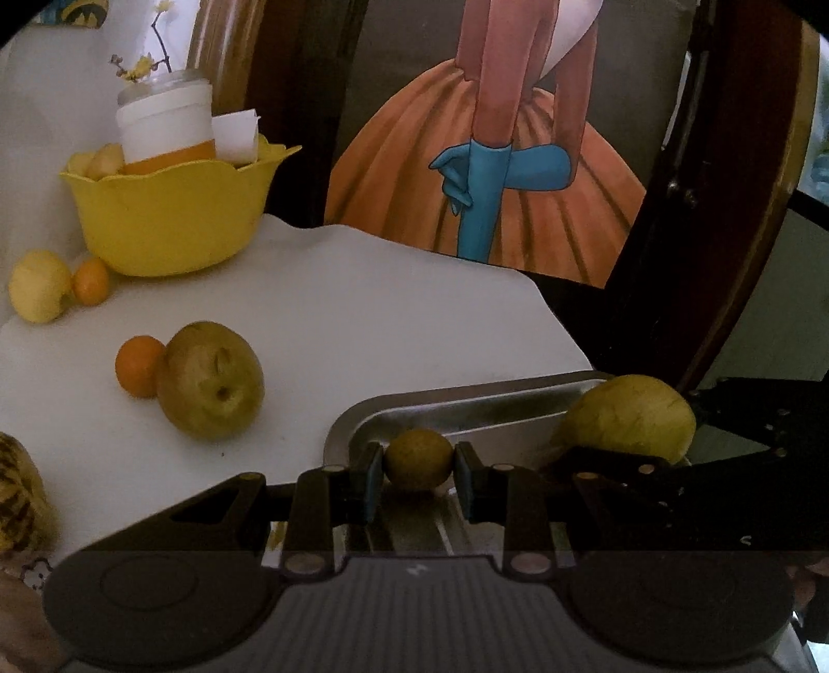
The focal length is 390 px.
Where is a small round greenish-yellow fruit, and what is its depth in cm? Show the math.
Position in the image: (418, 457)
Endpoints: (418, 428), (418, 491)
Size in pixels = 491 - 428 = 63 px
True size ≈ 2.4 cm
Depth = focal length · true size / size in pixels = 390 · 2.4 / 63 = 14.9 cm
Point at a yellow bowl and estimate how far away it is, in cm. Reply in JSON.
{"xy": [171, 218], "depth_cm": 21.1}
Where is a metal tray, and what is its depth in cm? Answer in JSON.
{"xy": [466, 408], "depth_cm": 20.2}
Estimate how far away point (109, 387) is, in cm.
16.4
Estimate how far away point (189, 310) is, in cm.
23.5
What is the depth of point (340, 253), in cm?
36.0
